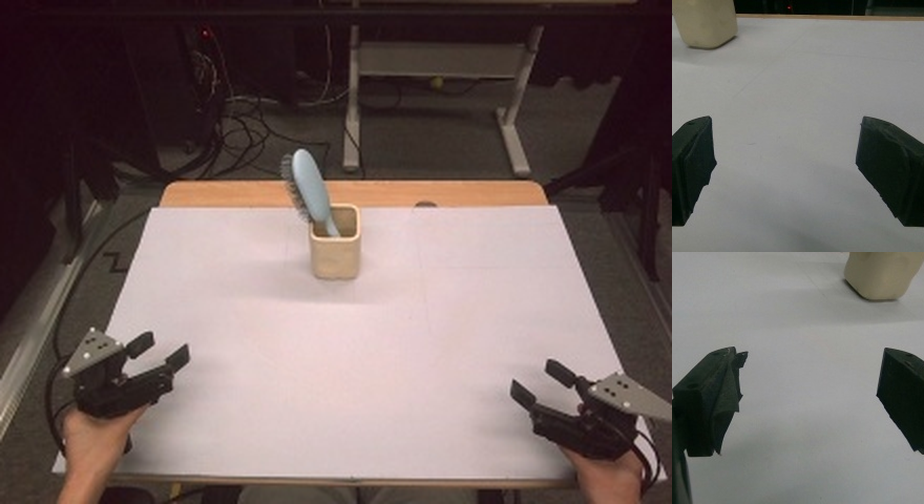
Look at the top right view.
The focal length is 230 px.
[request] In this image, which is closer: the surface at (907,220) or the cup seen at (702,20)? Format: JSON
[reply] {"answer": "surface at (907,220)"}
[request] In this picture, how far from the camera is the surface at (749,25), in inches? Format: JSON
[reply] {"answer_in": 17.3}
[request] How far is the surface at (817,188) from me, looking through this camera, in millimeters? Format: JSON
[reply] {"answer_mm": 154}
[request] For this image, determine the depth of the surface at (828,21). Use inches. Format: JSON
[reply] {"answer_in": 16.7}
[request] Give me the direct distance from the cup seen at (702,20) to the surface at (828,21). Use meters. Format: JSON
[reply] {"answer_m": 0.221}
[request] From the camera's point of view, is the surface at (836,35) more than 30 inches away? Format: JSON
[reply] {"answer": false}
